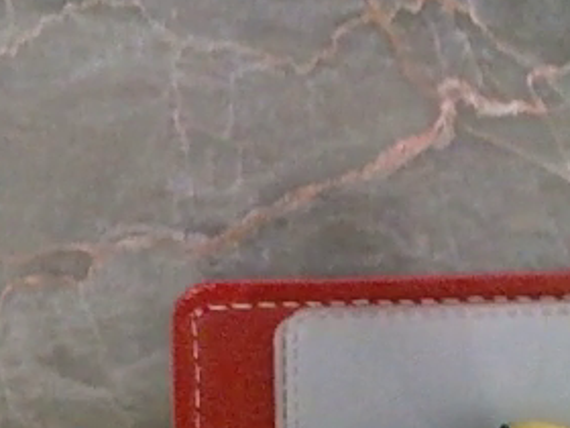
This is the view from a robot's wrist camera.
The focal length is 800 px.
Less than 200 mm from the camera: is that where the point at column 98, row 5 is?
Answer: Yep.
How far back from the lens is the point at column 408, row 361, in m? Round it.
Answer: Roughly 0.11 m.
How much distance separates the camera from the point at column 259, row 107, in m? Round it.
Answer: Roughly 0.11 m.
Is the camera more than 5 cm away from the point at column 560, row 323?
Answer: Yep.
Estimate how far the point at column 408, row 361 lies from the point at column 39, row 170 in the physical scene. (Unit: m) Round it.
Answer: Roughly 0.06 m.
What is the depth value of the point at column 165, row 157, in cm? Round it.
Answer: Roughly 11 cm.
